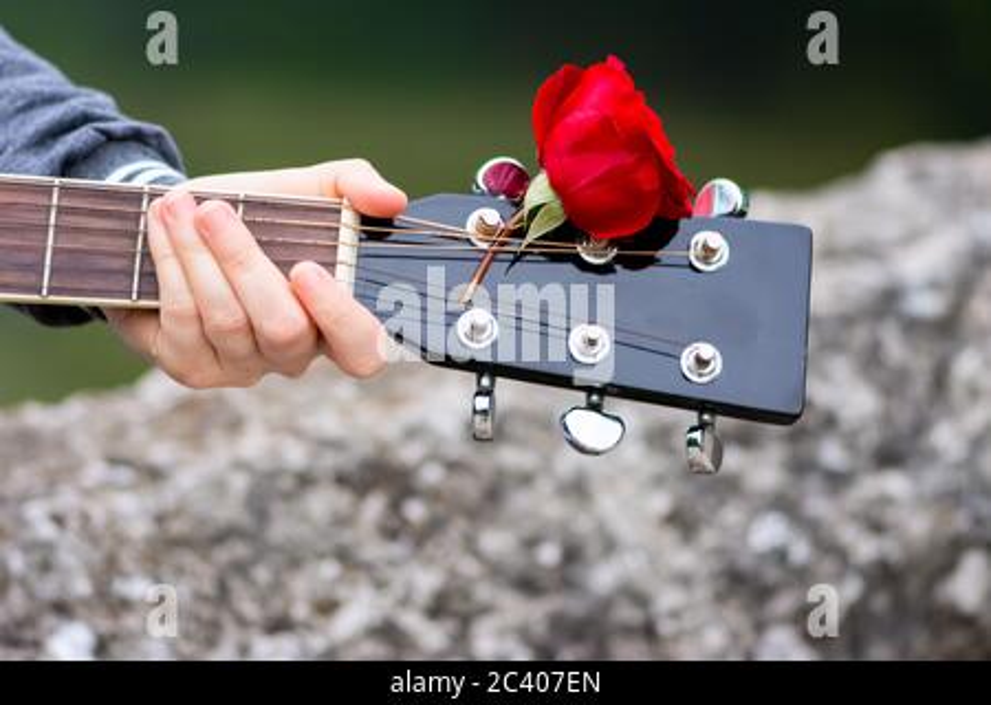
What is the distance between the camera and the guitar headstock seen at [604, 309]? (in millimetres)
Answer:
866 mm
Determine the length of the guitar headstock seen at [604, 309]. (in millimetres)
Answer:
177 mm
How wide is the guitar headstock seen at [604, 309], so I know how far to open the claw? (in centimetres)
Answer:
8.1 cm
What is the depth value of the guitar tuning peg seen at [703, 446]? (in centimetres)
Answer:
84.1 cm
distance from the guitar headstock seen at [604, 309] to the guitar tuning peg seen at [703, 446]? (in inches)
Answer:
2.7 in
